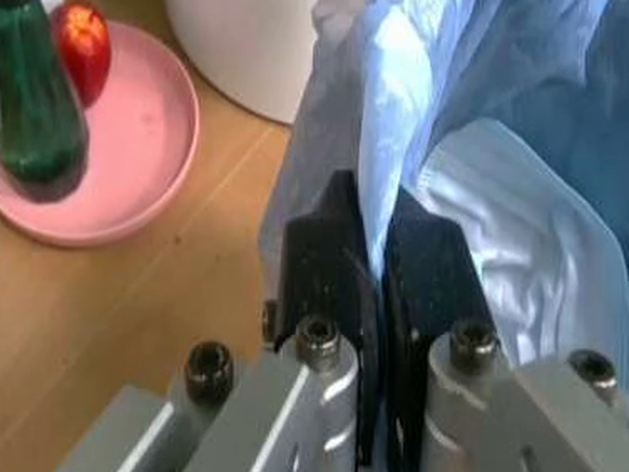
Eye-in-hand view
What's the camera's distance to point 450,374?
0.091 meters
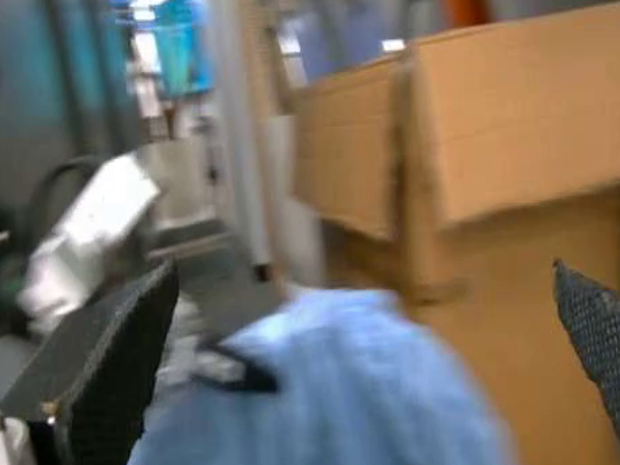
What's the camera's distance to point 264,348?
0.291 meters
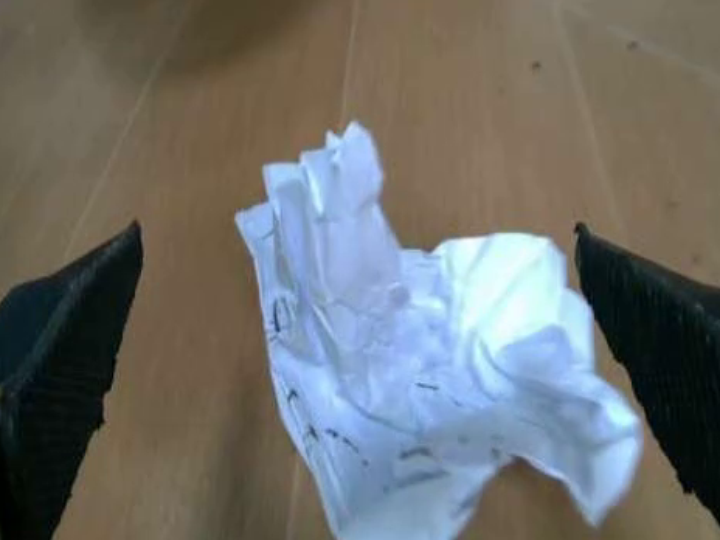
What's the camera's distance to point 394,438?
0.176 meters
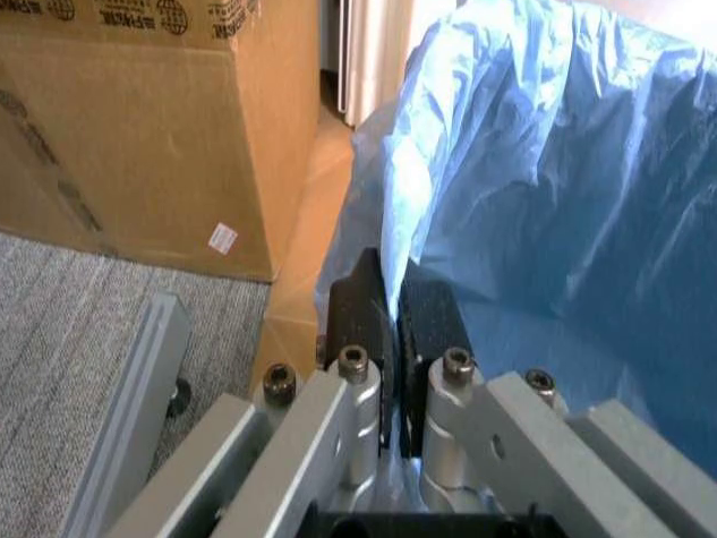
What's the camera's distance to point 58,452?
0.454 meters
